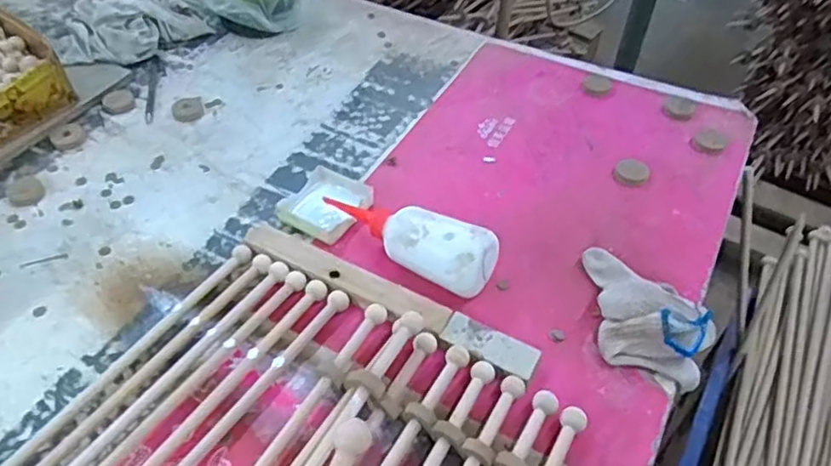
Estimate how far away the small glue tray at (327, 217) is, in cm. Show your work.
Edge pixels: (355, 179), (304, 234)
Physical span ≈ 7.5 cm
Span in the image = √((355 − 304)² + (234 − 179)²) = 75 px
Focal length ≈ 640 px
Depth = focal length × physical span / span in the image = 640 × 7.5 / 75 = 64.0 cm
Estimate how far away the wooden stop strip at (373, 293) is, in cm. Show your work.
Edge pixels: (248, 231), (534, 368)
Physical span ≈ 28.3 cm
Span in the image = √((534 − 248)² + (368 − 231)²) = 317 px
Depth = focal length × physical span / span in the image = 640 × 28.3 / 317 = 57.1 cm
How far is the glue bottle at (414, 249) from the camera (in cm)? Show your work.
Edge pixels: (323, 197), (488, 280)
Physical span ≈ 17.1 cm
Span in the image = √((488 − 323)² + (280 − 197)²) = 185 px
Depth = focal length × physical span / span in the image = 640 × 17.1 / 185 = 59.2 cm
